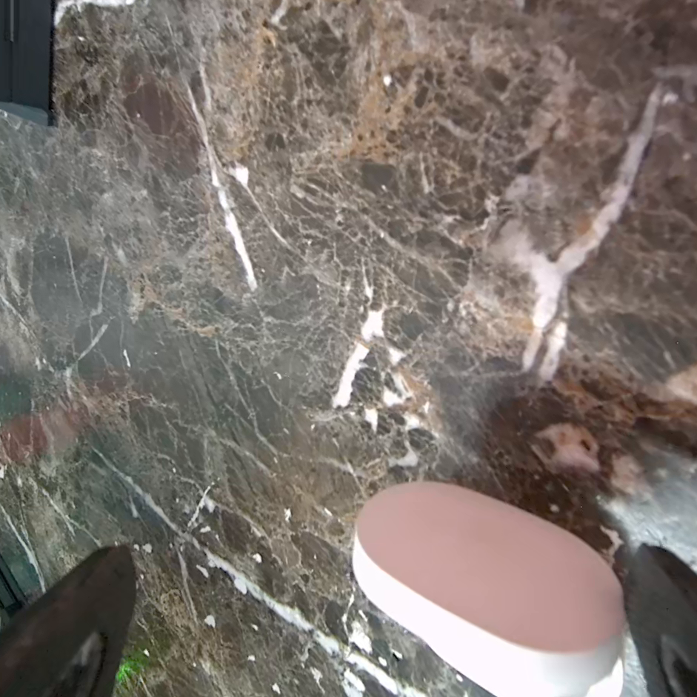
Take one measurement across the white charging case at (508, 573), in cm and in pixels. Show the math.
Actual size ≈ 3.9 cm
Edge pixels: (453, 666), (541, 519)
Apparent size = √((541 − 453)² + (666 − 519)²) = 171 px
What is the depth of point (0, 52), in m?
0.253
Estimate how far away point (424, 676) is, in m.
0.166
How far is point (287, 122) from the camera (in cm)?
17.8
